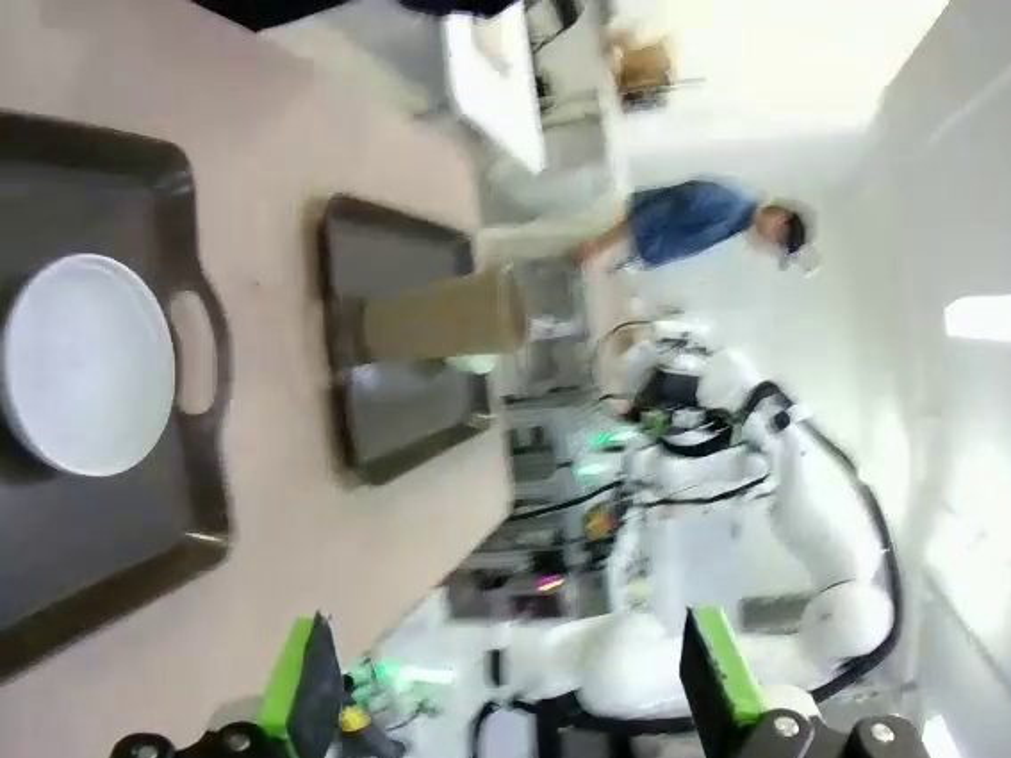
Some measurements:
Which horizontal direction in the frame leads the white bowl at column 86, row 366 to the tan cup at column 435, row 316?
right

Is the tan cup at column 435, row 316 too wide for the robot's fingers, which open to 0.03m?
Yes

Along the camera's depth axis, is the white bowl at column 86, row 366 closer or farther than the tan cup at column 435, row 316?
closer

